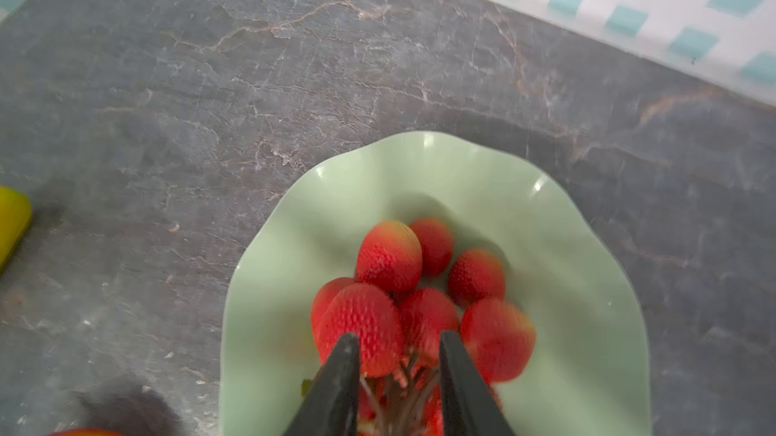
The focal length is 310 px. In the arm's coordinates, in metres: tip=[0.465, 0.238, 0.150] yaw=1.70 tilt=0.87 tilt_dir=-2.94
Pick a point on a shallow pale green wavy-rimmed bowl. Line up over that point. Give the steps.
Shallow pale green wavy-rimmed bowl: pixel (585, 298)
Spot straight below the gripper: (411, 346)
Error right in the image ≈ 0.098 m
Error up in the image ≈ 0.023 m
Image right, in the arm's axes = (cos(yaw), sin(yaw)) = (cos(1.70), sin(1.70)) = (-0.129, 0.992)
Image up, in the arm's axes = (-sin(yaw), cos(yaw)) = (-0.992, -0.129)
Move = error right × image right + error up × image up = 0.098 × (-0.129, 0.992) + 0.023 × (-0.992, -0.129) = (-0.035, 0.094) m
Target = tip + move = (0.465, 0.238) + (-0.035, 0.094) = (0.430, 0.332) m
Distance to move = √((-0.035)² + 0.094²) = 0.100 m
Lined up already (within 0.02 m)? 0.100 ≥ 0.02, so no
